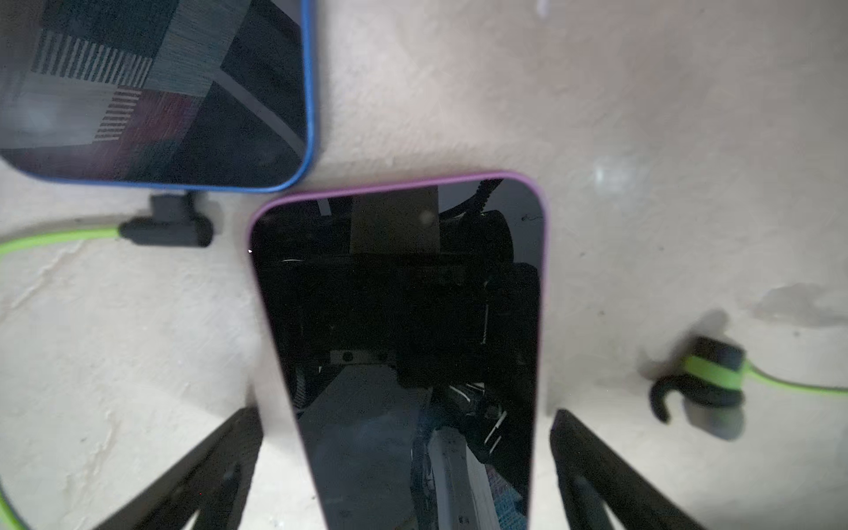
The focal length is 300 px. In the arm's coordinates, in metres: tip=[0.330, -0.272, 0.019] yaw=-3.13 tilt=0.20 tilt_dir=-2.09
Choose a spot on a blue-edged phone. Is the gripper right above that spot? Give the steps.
Blue-edged phone: at (151, 92)
Spot straight below the gripper: (410, 422)
Gap right in the image ≈ -0.054 m
Gap up in the image ≈ 0.089 m
Image right, in the arm's axes = (cos(yaw), sin(yaw)) = (cos(-3.13), sin(-3.13)) = (-1.000, -0.012)
Image up, in the arm's axes = (-sin(yaw), cos(yaw)) = (0.012, -1.000)
Move = gap right × image right + gap up × image up = -0.054 × (-1.000, -0.012) + 0.089 × (0.012, -1.000) = (0.055, -0.088) m
Goal = tip + move = (0.330, -0.272) + (0.055, -0.088) = (0.385, -0.360) m
Length of the move = √(0.055² + (-0.088)²) = 0.104 m
Lined up (within 0.02 m)? 0.104 ≥ 0.02, so no
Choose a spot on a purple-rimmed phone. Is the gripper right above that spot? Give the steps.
Purple-rimmed phone: at (399, 273)
Spot straight below the gripper: (410, 422)
Gap right in the image ≈ -0.002 m
Gap up in the image ≈ 0.048 m
Image right, in the arm's axes = (cos(yaw), sin(yaw)) = (cos(-3.13), sin(-3.13)) = (-1.000, -0.012)
Image up, in the arm's axes = (-sin(yaw), cos(yaw)) = (0.012, -1.000)
Move = gap right × image right + gap up × image up = -0.002 × (-1.000, -0.012) + 0.048 × (0.012, -1.000) = (0.003, -0.048) m
Goal = tip + move = (0.330, -0.272) + (0.003, -0.048) = (0.333, -0.320) m
Length of the move = √(0.003² + (-0.048)²) = 0.048 m
Lined up (within 0.02 m)? 0.048 ≥ 0.02, so no
